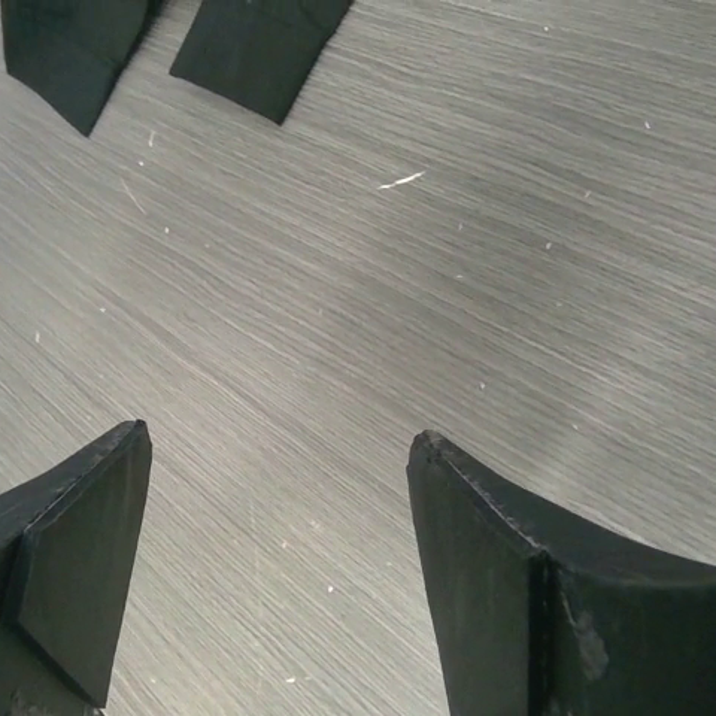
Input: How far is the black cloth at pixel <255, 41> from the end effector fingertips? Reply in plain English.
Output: 31.0 cm, roughly.
